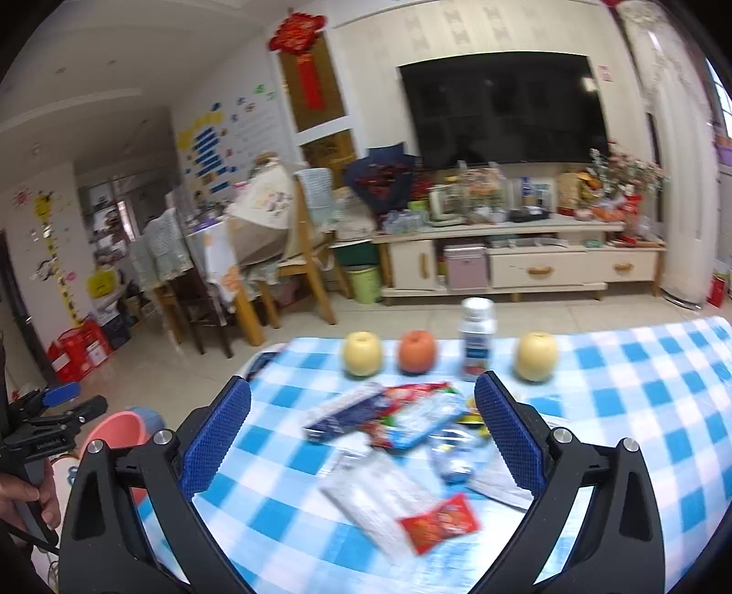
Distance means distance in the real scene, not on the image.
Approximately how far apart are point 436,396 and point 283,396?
287 millimetres

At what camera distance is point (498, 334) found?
3.981ft

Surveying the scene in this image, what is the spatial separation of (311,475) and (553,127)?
5.984ft

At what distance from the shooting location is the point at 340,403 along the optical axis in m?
0.395

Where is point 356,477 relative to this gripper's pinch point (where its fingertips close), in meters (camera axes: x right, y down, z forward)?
(-0.008, 0.179, 0.158)

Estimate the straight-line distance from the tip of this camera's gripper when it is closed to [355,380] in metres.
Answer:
0.389

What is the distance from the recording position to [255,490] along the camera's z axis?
0.307 m

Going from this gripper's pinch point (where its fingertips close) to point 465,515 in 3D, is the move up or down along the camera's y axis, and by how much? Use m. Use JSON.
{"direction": "down", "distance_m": 0.196}

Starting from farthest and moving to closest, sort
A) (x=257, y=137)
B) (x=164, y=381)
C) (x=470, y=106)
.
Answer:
(x=257, y=137) > (x=164, y=381) > (x=470, y=106)

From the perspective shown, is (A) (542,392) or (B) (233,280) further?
(B) (233,280)

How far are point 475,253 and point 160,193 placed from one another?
5820 millimetres

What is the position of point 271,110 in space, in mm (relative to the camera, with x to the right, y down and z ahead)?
(-678, -1415, 1690)

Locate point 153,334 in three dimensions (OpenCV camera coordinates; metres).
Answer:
(-2.112, 0.369, 2.261)

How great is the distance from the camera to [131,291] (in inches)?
107.02

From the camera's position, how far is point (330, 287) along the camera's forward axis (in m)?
2.165

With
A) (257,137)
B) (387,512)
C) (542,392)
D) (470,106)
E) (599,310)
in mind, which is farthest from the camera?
(257,137)

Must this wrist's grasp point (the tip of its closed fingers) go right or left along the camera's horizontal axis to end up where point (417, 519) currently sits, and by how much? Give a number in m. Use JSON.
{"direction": "right", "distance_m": 0.057}

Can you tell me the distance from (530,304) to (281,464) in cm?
146.1

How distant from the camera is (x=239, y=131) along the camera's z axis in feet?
6.141

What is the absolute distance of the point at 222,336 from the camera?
60.51 inches

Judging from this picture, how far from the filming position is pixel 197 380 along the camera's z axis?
140.8 centimetres

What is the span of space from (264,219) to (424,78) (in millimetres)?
1228

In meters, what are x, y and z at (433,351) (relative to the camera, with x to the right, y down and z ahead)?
(0.123, 0.091, 0.464)

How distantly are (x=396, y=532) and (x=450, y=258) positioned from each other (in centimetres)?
131.9

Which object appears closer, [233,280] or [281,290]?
[233,280]

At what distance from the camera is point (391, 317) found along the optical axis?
1607 mm

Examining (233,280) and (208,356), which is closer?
(233,280)
